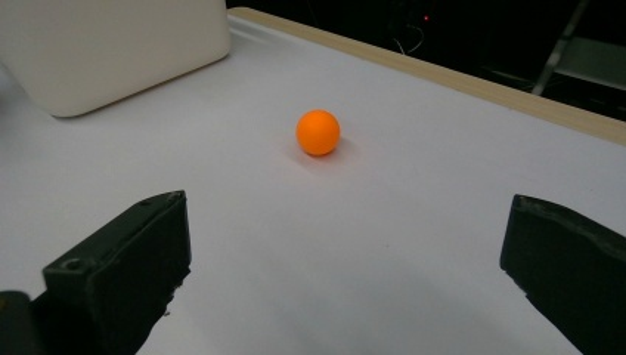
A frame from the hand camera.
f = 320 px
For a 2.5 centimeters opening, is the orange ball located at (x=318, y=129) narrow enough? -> no
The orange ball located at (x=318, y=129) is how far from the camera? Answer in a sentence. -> Along the camera's viewing axis, the orange ball located at (x=318, y=129) is 274 millimeters out.
